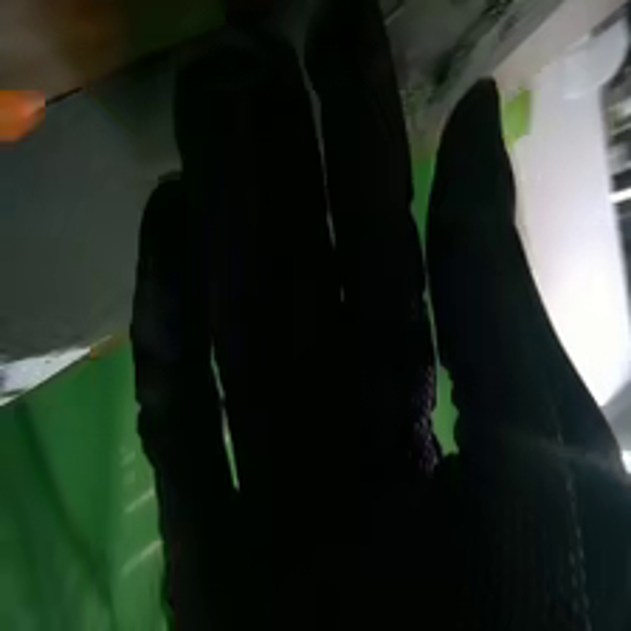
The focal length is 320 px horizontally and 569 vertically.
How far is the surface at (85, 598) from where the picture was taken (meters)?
approx. 1.137 m

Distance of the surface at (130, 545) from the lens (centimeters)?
approx. 119.9 cm

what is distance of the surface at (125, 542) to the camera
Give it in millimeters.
approx. 1192 mm

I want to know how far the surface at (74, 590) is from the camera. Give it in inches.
approx. 44.3 in

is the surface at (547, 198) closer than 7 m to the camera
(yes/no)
yes

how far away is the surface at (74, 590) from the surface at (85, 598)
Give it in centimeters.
approx. 4.1 cm

